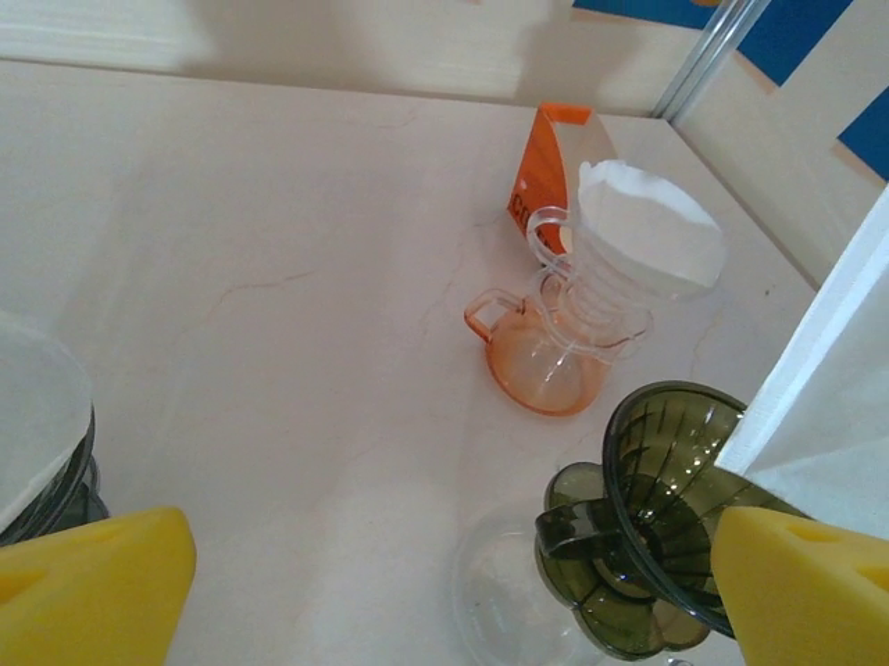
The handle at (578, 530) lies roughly 4.9 inches from the fingertips.
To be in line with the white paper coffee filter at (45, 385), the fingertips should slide 5.1 inches to the left.
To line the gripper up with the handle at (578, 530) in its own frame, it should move 1.9 inches to the right and 3.2 inches down.
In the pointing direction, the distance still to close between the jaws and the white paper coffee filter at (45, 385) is 3.0 inches.
